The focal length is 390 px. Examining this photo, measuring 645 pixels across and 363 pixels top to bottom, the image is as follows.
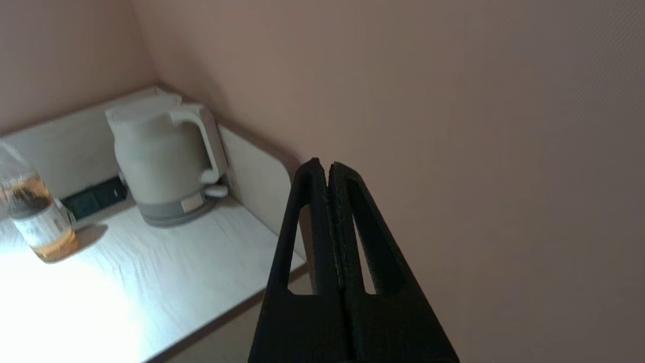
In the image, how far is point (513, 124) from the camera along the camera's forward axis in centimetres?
24.4

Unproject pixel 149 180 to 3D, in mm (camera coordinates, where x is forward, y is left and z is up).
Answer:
(596, 270, 2)

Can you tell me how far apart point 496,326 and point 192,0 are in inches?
20.43

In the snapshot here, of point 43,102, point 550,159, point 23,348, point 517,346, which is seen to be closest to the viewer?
point 550,159

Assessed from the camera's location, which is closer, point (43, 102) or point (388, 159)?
point (388, 159)

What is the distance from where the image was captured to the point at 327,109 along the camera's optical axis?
15.20 inches

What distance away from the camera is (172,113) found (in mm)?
567

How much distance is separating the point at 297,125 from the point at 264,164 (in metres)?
0.093

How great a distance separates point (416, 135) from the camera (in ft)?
1.014

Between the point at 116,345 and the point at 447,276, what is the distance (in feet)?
1.284

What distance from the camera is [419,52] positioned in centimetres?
27.3

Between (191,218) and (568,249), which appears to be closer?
(568,249)

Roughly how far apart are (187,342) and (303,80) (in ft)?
1.104

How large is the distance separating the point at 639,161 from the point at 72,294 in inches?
24.90

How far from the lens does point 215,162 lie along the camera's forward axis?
23.44 inches

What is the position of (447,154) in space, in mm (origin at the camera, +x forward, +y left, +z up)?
(294, -91, 20)

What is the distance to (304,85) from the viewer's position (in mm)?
398

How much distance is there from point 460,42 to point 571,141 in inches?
3.37

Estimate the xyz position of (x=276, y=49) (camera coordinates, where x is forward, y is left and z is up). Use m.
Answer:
(0.410, 0.048, 0.138)

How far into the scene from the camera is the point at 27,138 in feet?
2.316

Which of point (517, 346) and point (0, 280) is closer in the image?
point (517, 346)

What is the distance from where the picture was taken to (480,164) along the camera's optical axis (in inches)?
10.81

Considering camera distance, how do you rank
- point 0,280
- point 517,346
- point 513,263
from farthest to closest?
1. point 0,280
2. point 517,346
3. point 513,263
